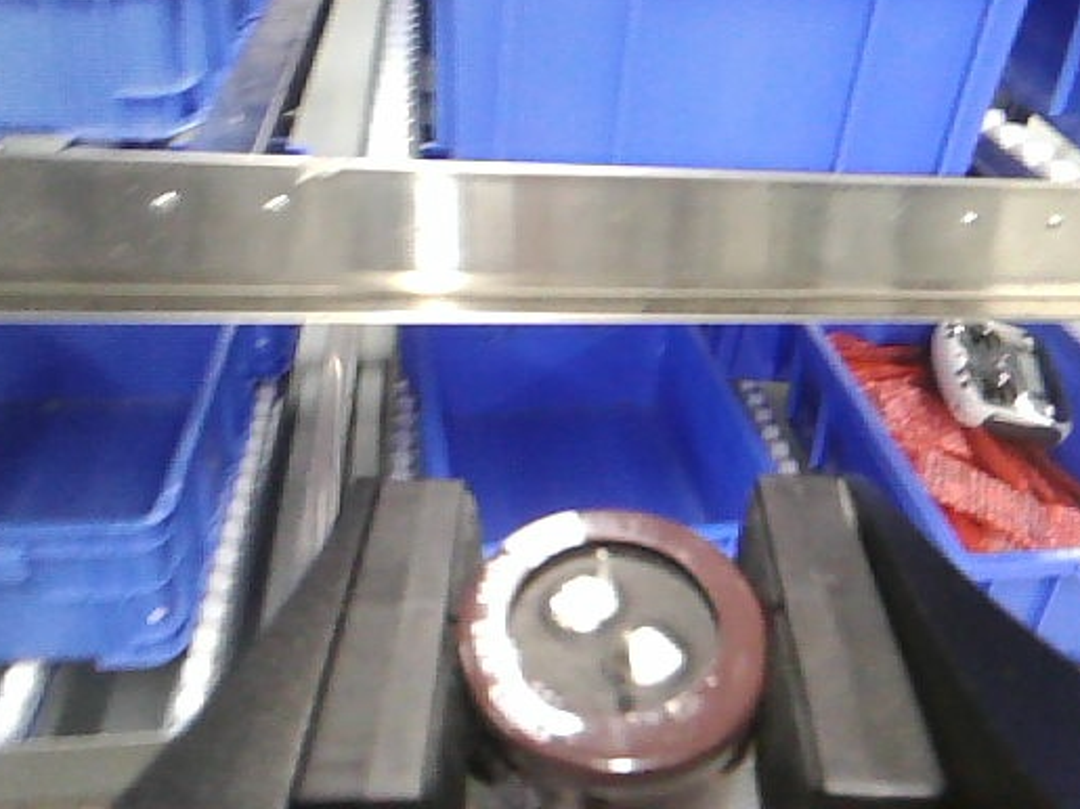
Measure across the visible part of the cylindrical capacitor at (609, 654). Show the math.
Real size ≈ 2.5 cm
Edges: (462, 654), (766, 654)
Size in the image = 766 − 462 = 304 px
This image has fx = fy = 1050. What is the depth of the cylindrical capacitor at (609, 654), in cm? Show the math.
Depth = focal length × real size ÷ size in the image = 1050 × 2.5 ÷ 304 = 8.6 cm
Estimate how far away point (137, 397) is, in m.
1.096
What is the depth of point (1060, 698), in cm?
7.3
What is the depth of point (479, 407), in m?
1.201
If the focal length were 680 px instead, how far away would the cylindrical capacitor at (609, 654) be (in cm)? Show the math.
Depth = focal length × real size ÷ size in the image = 680 × 2.5 ÷ 304 = 5.6 cm
